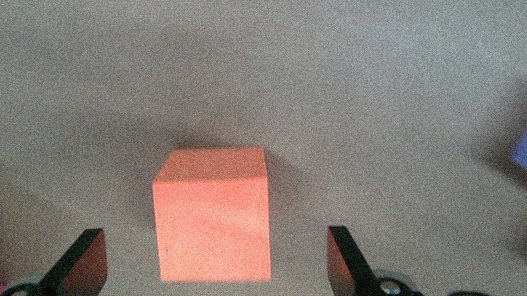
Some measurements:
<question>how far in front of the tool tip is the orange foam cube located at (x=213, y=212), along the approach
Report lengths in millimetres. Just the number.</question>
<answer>40</answer>
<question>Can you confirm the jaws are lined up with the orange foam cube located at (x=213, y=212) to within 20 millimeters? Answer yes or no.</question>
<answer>yes</answer>
